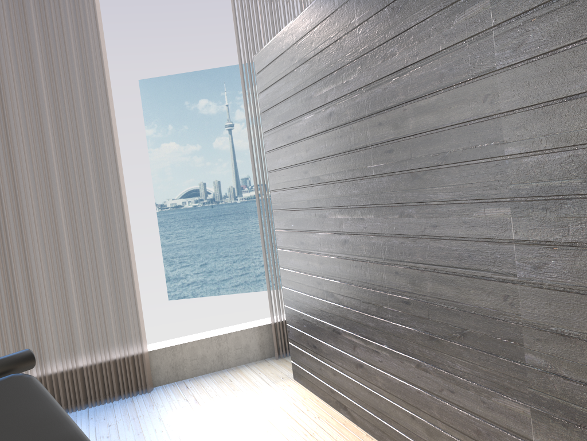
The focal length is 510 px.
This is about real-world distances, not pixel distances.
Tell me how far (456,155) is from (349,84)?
29.0 inches

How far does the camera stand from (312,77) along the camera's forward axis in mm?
2572

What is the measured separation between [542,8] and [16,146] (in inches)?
119

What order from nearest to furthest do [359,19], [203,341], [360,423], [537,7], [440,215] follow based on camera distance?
[537,7], [440,215], [359,19], [360,423], [203,341]

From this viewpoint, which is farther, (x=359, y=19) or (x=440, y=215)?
(x=359, y=19)

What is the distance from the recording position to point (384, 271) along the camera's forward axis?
2.20m

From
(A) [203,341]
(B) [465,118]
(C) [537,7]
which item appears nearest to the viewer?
(C) [537,7]

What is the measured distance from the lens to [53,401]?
1.85 metres

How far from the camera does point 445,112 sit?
172 cm

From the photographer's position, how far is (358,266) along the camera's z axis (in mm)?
2401

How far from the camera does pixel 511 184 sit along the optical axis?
1.50 metres

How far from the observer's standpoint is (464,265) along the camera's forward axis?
1.73 meters

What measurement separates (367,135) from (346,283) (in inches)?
30.4

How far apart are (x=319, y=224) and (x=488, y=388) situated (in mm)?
1259

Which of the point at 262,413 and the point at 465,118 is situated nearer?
the point at 465,118

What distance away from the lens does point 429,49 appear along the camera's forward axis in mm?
1750

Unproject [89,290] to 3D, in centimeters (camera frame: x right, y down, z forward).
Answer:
(-134, 46, 335)

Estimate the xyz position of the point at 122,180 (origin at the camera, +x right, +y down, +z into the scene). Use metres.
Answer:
(-1.16, -0.27, 3.43)

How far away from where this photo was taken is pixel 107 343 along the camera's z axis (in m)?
3.38

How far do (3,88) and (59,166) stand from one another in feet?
1.85

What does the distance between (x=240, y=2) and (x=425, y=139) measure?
246cm

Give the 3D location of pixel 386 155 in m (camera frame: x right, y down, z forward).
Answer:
(0.38, -0.26, 2.07)
